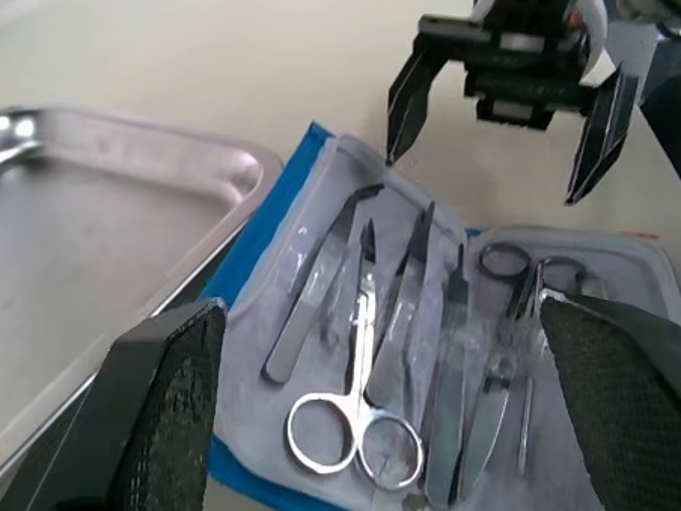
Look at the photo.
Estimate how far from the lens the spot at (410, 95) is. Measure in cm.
The spot at (410, 95) is at a depth of 27.5 cm.
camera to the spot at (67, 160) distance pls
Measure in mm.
In camera coordinates, the spot at (67, 160) has a depth of 362 mm.
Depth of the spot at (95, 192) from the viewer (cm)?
The spot at (95, 192) has a depth from the camera of 33.4 cm.
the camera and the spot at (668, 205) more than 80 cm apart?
no
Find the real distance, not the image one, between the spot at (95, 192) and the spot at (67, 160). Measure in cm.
The distance separating the spot at (95, 192) and the spot at (67, 160) is roughly 4.6 cm.
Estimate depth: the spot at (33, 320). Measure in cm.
Measured from the camera, the spot at (33, 320) is 25.2 cm away.
